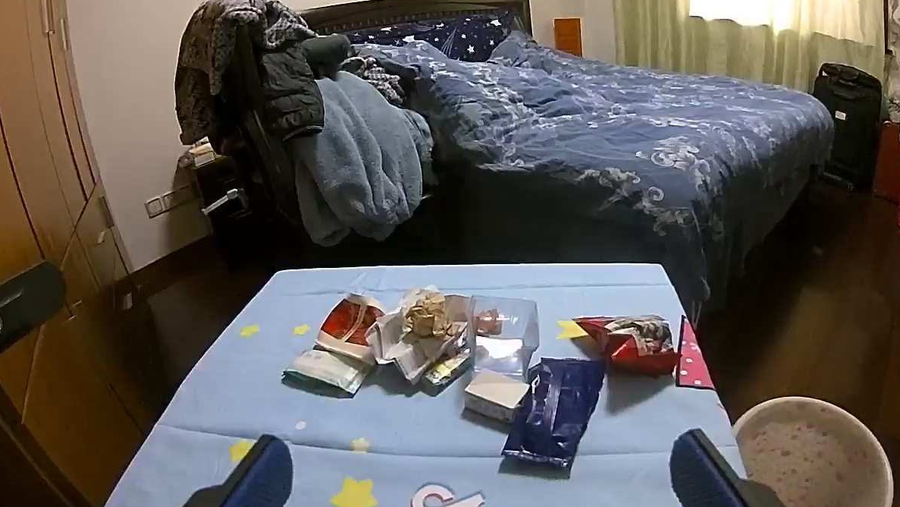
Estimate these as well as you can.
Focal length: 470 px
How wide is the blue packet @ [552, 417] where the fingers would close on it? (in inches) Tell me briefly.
Edge to edge, the blue packet @ [552, 417] spans 2.3 in.
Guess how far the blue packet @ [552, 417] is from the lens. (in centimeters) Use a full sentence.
The blue packet @ [552, 417] lies at roughly 36.7 cm from the camera.
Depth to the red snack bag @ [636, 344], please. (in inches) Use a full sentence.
From the lens, the red snack bag @ [636, 344] is about 16.0 in away.
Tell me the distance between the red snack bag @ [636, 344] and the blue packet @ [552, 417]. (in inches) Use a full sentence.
Taking depth into account, the red snack bag @ [636, 344] and the blue packet @ [552, 417] are 4.2 in apart.
